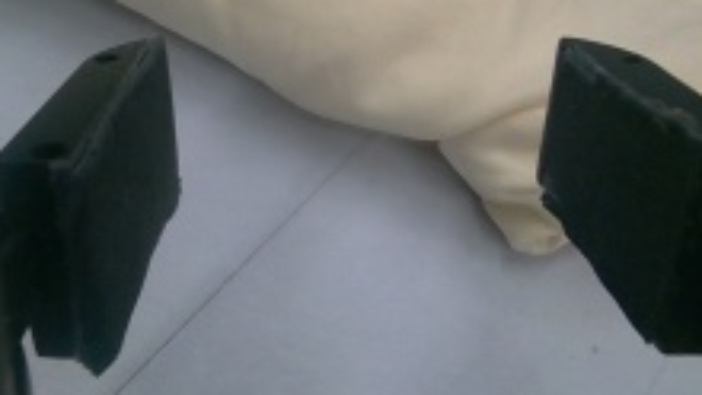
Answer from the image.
Of pixel (537, 301) and pixel (553, 192), the one sitting further away is pixel (537, 301).
In this image, the depth of pixel (46, 383) is roughly 13.8 cm.
The direct distance between pixel (39, 27) and pixel (662, 281) works out to 15.5 cm.
The segment joining pixel (441, 90) and pixel (537, 301) has a length of 5.8 cm.
Pixel (441, 90) sits 16.7 cm from the camera.
The camera depth at pixel (662, 281) is 8.9 cm.
Pixel (39, 27) sits 17.2 cm from the camera.
